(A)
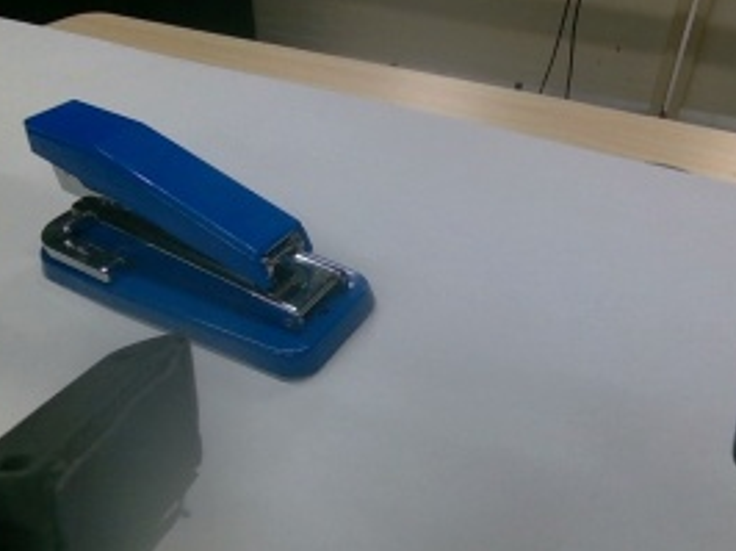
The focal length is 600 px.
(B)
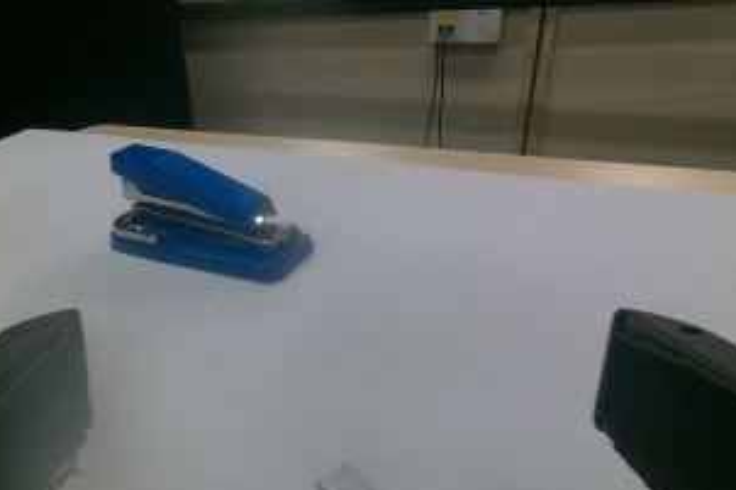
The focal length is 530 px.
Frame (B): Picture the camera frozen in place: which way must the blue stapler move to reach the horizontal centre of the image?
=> Right.
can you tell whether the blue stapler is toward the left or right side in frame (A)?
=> Left.
